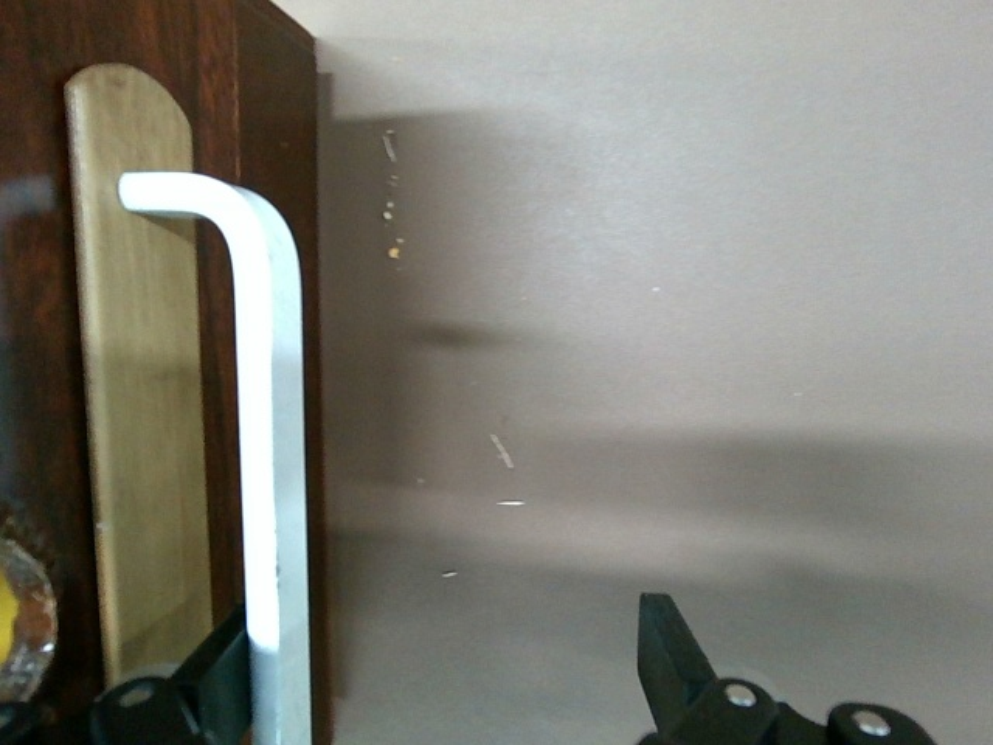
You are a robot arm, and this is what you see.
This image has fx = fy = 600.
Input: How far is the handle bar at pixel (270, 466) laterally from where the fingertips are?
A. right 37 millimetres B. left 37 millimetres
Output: B
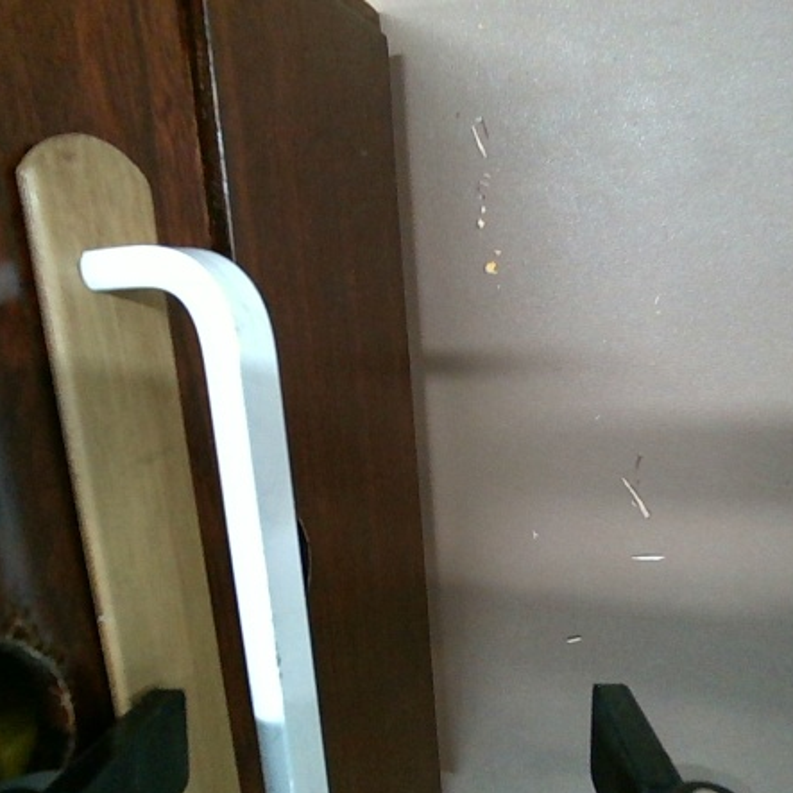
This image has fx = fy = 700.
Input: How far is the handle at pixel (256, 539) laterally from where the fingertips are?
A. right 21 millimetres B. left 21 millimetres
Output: B
